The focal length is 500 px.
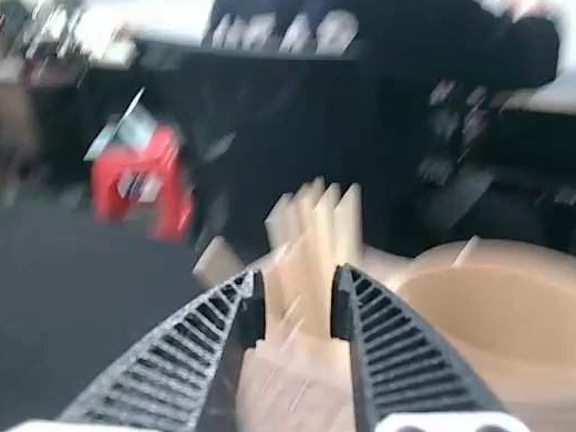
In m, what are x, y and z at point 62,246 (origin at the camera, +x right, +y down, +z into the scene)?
(-0.232, 0.031, 0.527)

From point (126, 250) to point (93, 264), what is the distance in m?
0.034

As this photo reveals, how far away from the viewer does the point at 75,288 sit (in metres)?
0.467

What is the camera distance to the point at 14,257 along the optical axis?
20.30 inches

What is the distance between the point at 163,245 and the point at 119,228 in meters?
0.066

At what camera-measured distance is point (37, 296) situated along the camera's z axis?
18.10 inches

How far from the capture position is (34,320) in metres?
0.431

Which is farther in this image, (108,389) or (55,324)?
(55,324)

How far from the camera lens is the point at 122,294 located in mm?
455

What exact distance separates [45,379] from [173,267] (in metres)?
0.148

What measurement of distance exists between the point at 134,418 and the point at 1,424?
0.321 meters

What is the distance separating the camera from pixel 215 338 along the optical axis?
0.104m

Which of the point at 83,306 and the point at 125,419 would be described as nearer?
the point at 125,419

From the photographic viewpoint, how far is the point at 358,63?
0.671m

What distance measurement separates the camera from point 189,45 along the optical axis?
2.518 feet

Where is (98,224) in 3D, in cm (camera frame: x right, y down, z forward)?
(-20.9, 0.9, 56.3)

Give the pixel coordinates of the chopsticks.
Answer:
[311, 225]
